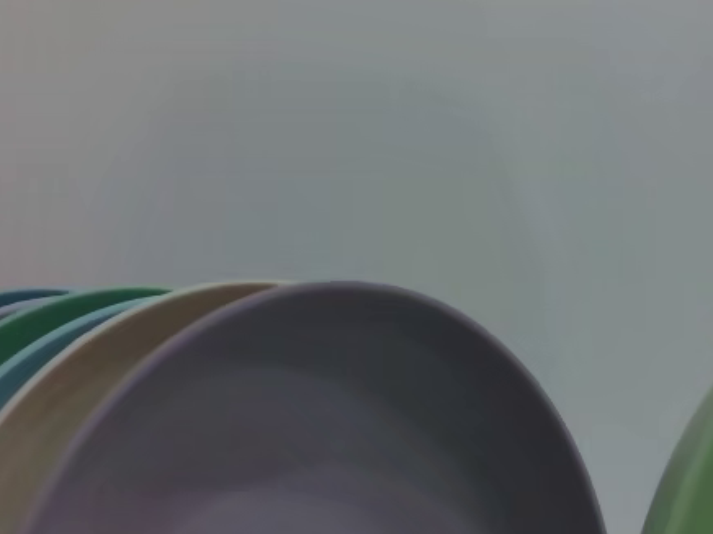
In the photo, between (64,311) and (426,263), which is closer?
(64,311)

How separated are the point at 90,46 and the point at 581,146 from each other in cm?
25.2

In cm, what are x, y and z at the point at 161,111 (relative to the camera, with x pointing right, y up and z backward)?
(-8.9, 7.1, -45.8)

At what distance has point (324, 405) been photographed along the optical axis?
25.9 centimetres

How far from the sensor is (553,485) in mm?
289

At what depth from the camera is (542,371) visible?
1.719 feet

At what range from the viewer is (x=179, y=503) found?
9.42 inches

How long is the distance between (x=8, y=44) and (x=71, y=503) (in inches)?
11.25

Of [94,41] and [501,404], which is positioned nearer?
[501,404]

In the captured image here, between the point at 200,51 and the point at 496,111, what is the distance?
0.153 metres

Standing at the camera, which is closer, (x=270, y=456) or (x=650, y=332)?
(x=270, y=456)

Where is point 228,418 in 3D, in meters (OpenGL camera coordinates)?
(-0.031, -0.037, -0.243)

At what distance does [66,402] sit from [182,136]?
238mm

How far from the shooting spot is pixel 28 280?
1.450ft

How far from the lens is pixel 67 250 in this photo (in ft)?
1.465

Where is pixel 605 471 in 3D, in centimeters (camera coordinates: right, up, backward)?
(13.5, -11.1, -54.2)

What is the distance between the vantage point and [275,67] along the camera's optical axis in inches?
18.68

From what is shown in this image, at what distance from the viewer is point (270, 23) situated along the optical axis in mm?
473

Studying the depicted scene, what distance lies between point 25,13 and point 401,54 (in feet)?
0.575

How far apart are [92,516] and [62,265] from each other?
0.243 m

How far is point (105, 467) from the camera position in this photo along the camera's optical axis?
0.221m

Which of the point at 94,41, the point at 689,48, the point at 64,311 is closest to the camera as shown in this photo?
the point at 64,311

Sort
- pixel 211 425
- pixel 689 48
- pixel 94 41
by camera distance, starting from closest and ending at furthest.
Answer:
pixel 211 425, pixel 94 41, pixel 689 48
